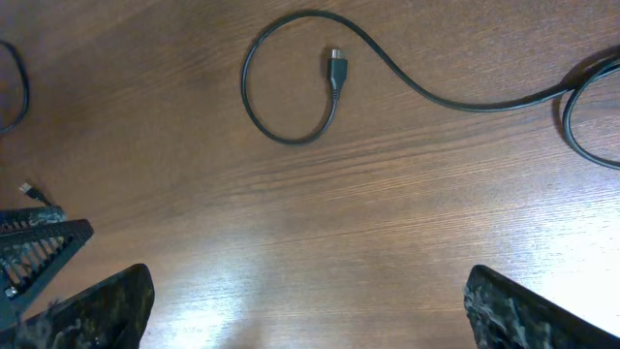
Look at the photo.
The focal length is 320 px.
For point 372,103 versus point 26,299, the deeper object is point 372,103.
When point 19,30 and point 511,109 are compared by distance to the camera, the closer is point 511,109.
Straight-line distance, point 397,332 to point 511,109: 28.0 centimetres.
